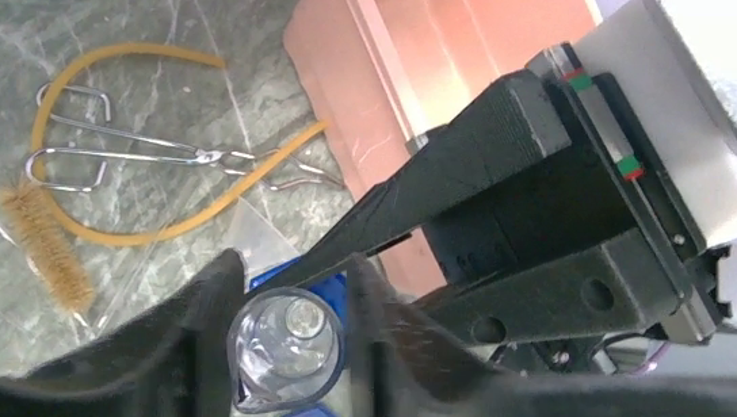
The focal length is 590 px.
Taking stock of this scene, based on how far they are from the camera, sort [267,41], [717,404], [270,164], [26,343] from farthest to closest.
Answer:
[267,41] > [270,164] > [26,343] > [717,404]

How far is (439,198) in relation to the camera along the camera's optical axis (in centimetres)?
16.2

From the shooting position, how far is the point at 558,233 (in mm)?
162

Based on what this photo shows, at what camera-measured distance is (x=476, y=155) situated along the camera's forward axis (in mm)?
153

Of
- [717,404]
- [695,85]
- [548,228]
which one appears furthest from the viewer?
[548,228]

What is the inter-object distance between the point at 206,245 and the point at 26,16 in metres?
0.201

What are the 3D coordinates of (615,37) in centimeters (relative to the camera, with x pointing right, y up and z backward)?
(6.0, 4.2, -14.6)

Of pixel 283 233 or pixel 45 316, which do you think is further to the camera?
pixel 283 233

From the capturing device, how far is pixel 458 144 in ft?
0.511

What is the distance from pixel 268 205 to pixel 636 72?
34.0 centimetres

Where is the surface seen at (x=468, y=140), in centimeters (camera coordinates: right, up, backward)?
(2.5, 1.8, -15.3)

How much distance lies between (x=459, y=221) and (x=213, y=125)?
0.293m

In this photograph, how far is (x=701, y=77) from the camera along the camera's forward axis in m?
0.099

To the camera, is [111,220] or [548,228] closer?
[548,228]

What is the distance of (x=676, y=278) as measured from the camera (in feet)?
0.458

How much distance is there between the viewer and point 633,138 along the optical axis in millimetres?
148

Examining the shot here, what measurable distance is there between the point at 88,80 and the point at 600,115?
359mm

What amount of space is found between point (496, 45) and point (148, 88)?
30.4 centimetres

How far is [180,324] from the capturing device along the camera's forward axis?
3.83 inches

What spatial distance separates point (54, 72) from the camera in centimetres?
38.0

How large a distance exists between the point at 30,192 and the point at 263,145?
17.1cm

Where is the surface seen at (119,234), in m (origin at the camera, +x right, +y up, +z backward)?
(-0.171, -0.018, -0.388)

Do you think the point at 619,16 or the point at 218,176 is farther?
the point at 218,176
